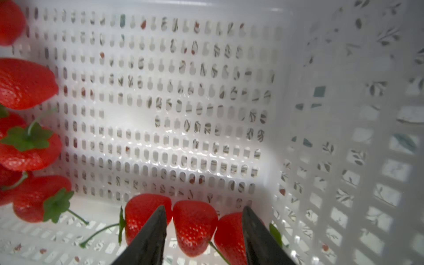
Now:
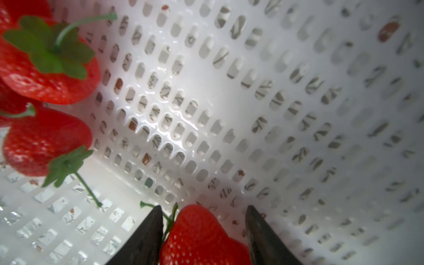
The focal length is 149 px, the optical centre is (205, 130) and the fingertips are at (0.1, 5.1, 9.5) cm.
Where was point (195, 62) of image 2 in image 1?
[109, 107]
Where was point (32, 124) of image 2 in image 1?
[27, 186]
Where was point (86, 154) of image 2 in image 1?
[69, 194]
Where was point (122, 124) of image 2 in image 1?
[86, 164]
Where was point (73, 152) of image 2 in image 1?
[57, 193]
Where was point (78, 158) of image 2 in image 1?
[64, 199]
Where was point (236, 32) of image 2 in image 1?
[129, 83]
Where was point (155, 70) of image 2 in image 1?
[90, 122]
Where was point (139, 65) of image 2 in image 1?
[82, 124]
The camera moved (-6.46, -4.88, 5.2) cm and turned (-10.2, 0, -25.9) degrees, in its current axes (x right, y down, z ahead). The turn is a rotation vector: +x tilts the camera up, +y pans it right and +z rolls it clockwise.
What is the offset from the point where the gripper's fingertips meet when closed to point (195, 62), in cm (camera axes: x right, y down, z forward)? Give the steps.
Match in image 1: (109, 107)
Lens distortion: small
Without the rotation = (109, 107) rotated by (10.2, 0, 25.9) degrees = (129, 36)
Shift in x = 129 - 195 = -66 px
Pixels from centre = 129 - 205 = -76 px
Depth = (focal length * move right - pixels from centre * move ahead) / shift = (149 * (-6.46) - (-76) * 5.2) / (-66) = (-962.54 - (-395.2)) / (-66) = -567.34 / (-66) = 8.6 cm
Right of the camera: about -0.6 cm
Down from the camera: about -3.6 cm
Offset = (right, down, depth) - fingertips = (-0.6, -3.6, 8.6) - (0.1, 5.1, 9.5) = (-0.7, -8.7, -0.9) cm
Between the fingers? no
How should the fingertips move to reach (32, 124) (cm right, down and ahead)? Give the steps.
Match in image 1: (27, 186)
Lens distortion: small, but non-square pixels can throw off triangulation
Depth: about 7.6 cm
Right of the camera = (x - centre x) * depth / focal length = (32 - 205) * 7.6 / 149 = -8.8 cm
Down from the camera = (y - centre y) * depth / focal length = (124 - 130) * 7.6 / 149 = -0.3 cm
Offset = (right, down, depth) - fingertips = (-8.8, -0.3, 7.6) - (0.1, 5.1, 9.5) = (-8.9, -5.4, -1.9) cm
Between the fingers? no
